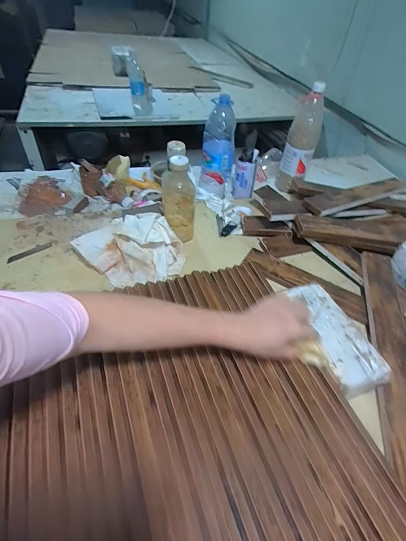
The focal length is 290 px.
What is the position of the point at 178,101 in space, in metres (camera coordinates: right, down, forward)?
(-0.126, -0.863, 1.478)

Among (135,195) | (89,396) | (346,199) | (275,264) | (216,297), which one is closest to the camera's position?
(89,396)

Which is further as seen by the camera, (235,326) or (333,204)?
(333,204)

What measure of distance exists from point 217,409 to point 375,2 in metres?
1.518

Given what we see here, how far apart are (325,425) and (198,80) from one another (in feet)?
6.381

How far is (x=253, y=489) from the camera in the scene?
357mm

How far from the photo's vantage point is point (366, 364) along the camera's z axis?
47.6cm

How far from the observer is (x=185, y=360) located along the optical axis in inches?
18.16

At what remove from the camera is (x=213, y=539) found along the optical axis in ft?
1.064

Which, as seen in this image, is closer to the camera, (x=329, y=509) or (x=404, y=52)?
(x=329, y=509)

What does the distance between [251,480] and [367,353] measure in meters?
0.277

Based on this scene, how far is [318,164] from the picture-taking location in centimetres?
112.0

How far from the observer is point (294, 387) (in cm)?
43.9

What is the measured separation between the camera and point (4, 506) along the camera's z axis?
33.2cm

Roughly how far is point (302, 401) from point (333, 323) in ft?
0.547

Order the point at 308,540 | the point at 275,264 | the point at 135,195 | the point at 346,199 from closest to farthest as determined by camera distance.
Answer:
the point at 308,540 < the point at 275,264 < the point at 346,199 < the point at 135,195

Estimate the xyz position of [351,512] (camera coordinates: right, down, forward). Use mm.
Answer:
(177, 288, 346)

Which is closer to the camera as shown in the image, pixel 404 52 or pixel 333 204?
pixel 333 204

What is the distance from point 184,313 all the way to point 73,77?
2.715 m

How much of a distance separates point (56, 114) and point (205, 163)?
735 mm

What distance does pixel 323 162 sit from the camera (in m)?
1.133

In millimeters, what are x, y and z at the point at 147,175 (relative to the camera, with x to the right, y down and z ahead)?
(-182, -310, 951)

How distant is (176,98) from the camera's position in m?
1.483
